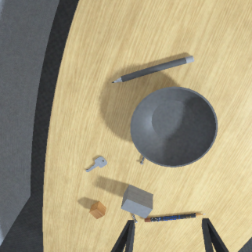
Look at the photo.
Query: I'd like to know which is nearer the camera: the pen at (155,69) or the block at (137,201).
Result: the pen
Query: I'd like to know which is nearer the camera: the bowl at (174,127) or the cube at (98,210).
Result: the bowl
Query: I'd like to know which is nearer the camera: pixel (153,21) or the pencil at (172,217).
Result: pixel (153,21)
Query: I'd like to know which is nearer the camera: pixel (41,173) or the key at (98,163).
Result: the key at (98,163)
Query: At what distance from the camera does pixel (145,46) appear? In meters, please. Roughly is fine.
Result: 0.32m
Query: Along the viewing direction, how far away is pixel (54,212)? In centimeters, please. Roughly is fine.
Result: 48cm
